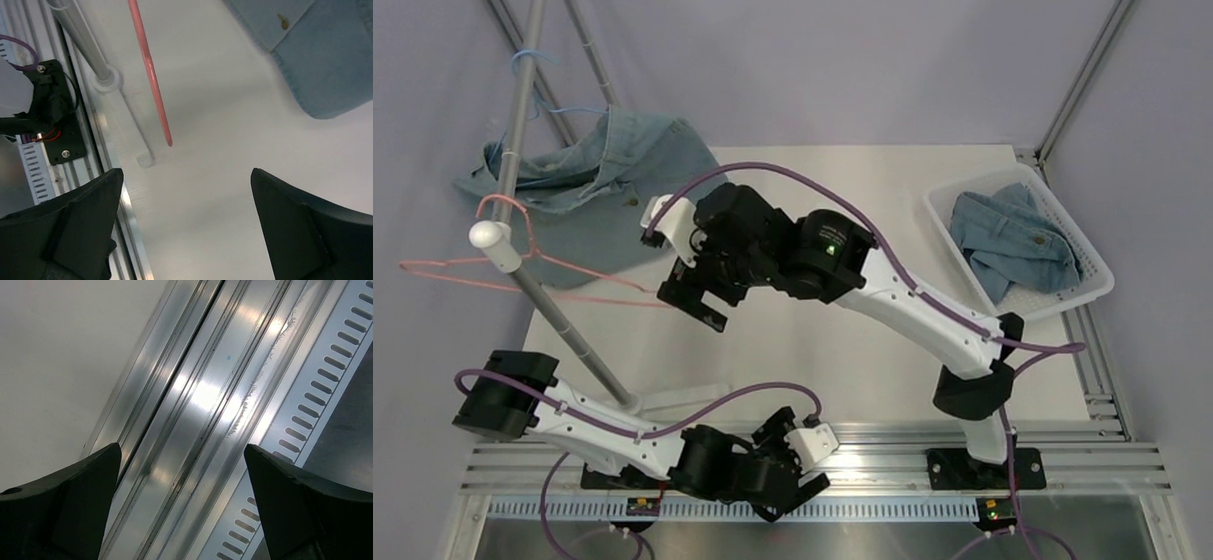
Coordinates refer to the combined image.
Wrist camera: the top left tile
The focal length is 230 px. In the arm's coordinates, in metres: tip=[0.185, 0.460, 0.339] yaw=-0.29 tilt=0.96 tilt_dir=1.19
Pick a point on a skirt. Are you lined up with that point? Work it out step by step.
Skirt: pixel (315, 52)
Where the gripper would land if it went straight down: (167, 164)
Offset right in the image ≈ 0.270 m
Offset up in the image ≈ 0.206 m
Image right, in the arm's axes = (cos(yaw), sin(yaw)) = (cos(-0.29), sin(-0.29)) = (0.958, -0.286)
Image up, in the arm's axes = (-sin(yaw), cos(yaw)) = (0.286, 0.958)
Move = offset right × image right + offset up × image up = 0.270 × (0.958, -0.286) + 0.206 × (0.286, 0.958) = (0.318, 0.120) m
Target = tip + move = (0.185, 0.460) + (0.318, 0.120) = (0.503, 0.580) m
Length of the move = √(0.318² + 0.120²) = 0.340 m
Lined up (within 0.02 m)? 0.340 ≥ 0.02, so no
